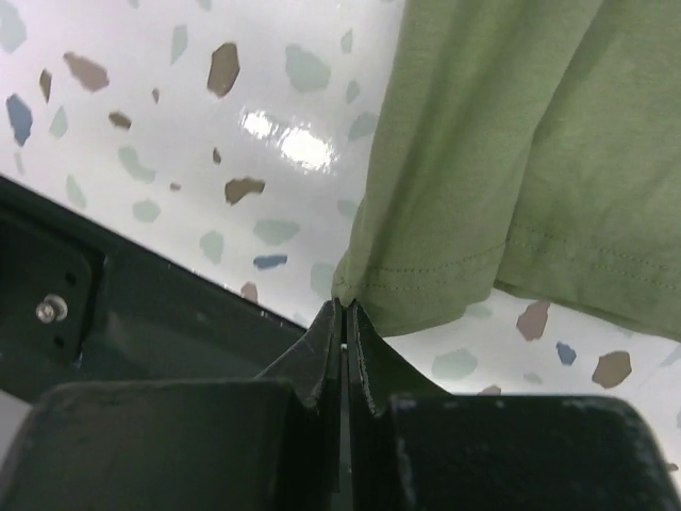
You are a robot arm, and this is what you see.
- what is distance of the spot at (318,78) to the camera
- The depth is 15.8 centimeters.
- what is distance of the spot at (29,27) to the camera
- The depth is 17.1 centimeters.
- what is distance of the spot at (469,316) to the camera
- The depth is 18.0 centimeters.
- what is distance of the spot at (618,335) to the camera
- The depth is 17.2 centimeters.
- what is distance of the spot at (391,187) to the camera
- The depth is 15.4 centimeters.
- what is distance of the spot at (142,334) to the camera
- The depth is 21.2 centimeters.
